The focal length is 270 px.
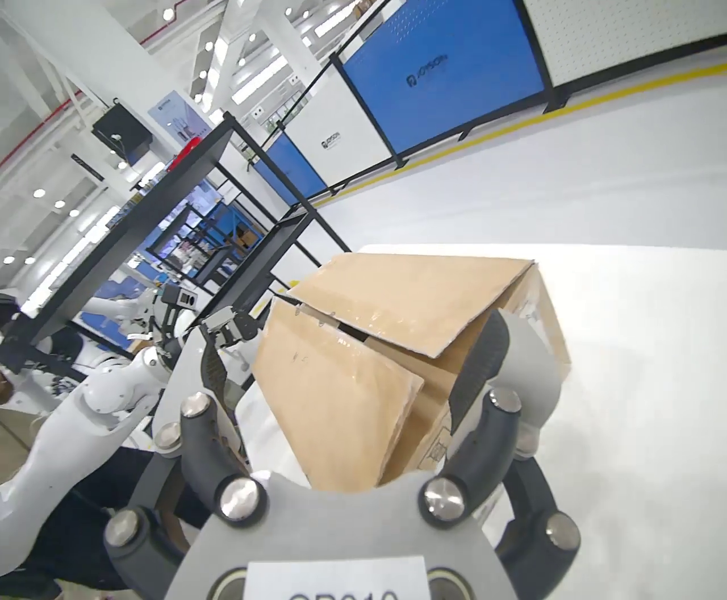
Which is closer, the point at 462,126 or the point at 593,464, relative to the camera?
the point at 593,464

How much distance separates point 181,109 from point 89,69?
2.948 ft

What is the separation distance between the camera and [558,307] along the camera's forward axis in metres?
0.333

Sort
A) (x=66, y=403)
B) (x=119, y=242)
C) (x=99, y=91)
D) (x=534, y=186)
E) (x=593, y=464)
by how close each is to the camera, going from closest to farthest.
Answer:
(x=593, y=464), (x=66, y=403), (x=119, y=242), (x=534, y=186), (x=99, y=91)

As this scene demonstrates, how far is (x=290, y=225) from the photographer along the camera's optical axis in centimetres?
99.9

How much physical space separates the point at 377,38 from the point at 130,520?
9.224 ft

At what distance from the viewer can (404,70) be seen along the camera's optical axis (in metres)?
2.069

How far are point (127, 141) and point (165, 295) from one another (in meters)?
3.344

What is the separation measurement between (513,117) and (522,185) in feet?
3.257

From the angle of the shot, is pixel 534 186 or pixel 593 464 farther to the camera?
pixel 534 186

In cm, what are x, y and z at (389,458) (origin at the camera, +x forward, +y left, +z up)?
(18.5, -2.5, -10.8)

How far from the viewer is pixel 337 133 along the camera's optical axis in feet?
9.626

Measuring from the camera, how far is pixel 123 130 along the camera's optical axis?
2641mm

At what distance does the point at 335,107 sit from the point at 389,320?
10.210ft

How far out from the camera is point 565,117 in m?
1.571

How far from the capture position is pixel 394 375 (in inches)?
7.29

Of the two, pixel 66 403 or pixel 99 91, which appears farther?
pixel 99 91

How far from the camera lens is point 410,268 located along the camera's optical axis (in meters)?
0.291

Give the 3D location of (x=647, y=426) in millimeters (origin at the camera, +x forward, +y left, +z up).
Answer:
(216, -256, -110)

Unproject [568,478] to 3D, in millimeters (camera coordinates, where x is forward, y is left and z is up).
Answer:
(235, -195, -161)

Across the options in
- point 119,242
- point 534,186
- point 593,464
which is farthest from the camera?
point 534,186

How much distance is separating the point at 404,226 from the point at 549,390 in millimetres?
2003

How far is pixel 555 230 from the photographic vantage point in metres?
1.141
